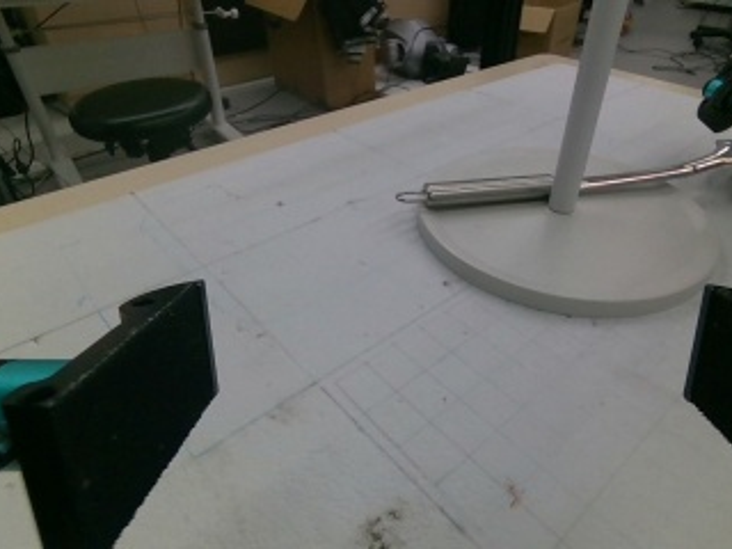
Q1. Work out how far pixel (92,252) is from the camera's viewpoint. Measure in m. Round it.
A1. 0.3 meters.

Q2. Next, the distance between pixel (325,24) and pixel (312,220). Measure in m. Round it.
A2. 1.9 meters.

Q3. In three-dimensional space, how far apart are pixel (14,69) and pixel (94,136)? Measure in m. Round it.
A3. 0.7 meters.

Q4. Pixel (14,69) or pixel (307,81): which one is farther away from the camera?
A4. Pixel (307,81).

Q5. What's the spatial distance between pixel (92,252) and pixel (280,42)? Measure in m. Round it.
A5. 2.3 meters.

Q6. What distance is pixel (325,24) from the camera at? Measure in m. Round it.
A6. 2.0 meters.

